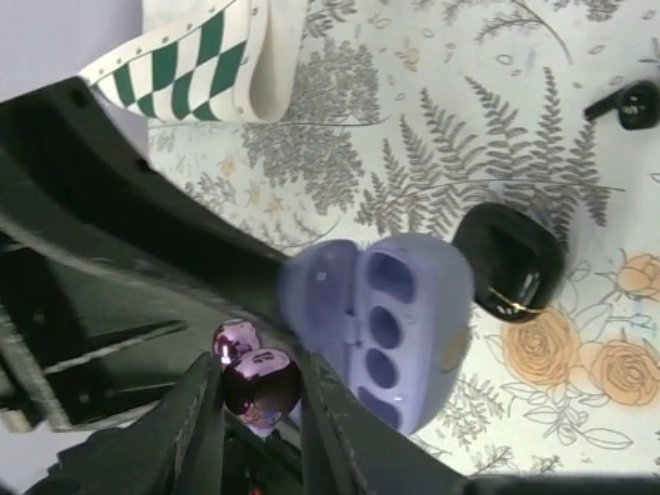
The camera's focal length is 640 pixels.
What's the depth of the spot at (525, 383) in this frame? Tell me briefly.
Approximately 30 cm.
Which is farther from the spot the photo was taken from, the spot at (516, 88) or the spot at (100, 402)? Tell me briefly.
the spot at (516, 88)
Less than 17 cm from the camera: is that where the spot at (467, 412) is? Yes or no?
No.
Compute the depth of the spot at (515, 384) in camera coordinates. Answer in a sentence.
The camera is 31 cm from the spot at (515, 384).
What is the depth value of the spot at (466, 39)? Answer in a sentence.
I'd estimate 32 cm.
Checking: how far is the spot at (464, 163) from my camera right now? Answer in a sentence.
I'd say 33 cm.
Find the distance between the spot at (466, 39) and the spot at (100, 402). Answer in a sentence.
I'd say 24 cm.
